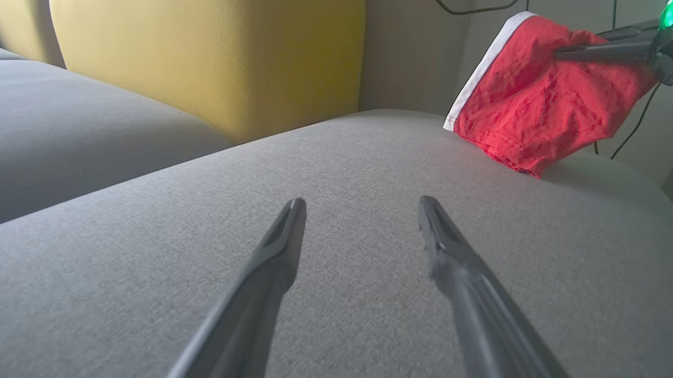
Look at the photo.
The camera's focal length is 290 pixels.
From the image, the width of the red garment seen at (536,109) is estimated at 15.1 cm.
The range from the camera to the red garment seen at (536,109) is 29.9 cm.
